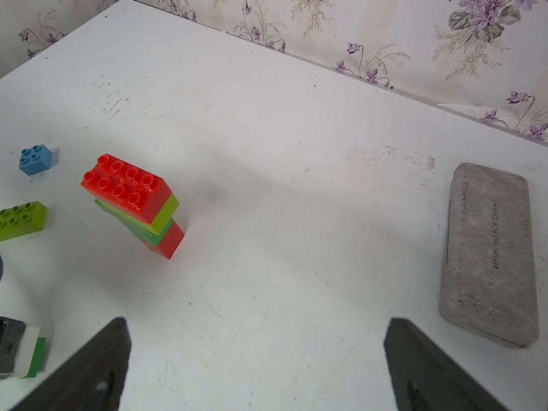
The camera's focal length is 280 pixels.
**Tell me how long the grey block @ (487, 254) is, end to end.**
Approximately 16.3 centimetres.

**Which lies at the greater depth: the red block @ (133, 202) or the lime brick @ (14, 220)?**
The lime brick.

